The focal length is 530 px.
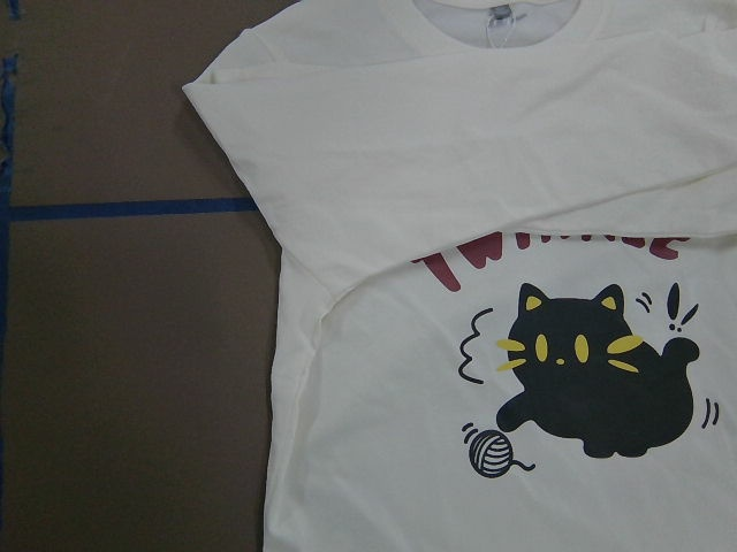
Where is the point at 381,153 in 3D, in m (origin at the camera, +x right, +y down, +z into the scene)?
(0.010, -0.091, 0.389)

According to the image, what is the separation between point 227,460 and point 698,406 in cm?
33.6

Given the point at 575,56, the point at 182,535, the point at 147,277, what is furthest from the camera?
the point at 575,56

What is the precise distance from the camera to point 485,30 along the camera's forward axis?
425 millimetres

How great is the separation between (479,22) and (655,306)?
26.0 cm

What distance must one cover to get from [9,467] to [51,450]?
0.99 inches

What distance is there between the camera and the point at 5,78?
1.208 feet

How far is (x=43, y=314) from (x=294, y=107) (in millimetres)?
220

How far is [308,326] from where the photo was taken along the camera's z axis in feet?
1.172

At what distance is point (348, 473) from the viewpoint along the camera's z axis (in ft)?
1.141

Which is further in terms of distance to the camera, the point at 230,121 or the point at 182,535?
the point at 230,121

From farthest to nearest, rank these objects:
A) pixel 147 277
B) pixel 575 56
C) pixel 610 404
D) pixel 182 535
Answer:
1. pixel 575 56
2. pixel 610 404
3. pixel 147 277
4. pixel 182 535

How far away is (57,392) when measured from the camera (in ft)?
1.101

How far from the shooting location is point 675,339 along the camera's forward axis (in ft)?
1.303

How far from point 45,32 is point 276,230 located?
21.9cm

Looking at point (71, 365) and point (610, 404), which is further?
point (610, 404)

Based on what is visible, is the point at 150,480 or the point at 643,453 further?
the point at 643,453

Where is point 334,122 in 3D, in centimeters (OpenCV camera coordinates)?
(-2.5, -11.5, 39.2)

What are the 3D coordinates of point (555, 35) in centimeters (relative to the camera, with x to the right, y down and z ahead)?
(15.2, -19.8, 43.3)

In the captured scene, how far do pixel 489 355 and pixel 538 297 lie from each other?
57mm

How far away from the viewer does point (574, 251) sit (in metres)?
0.396

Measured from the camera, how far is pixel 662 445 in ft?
1.249

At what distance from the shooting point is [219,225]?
0.370 m
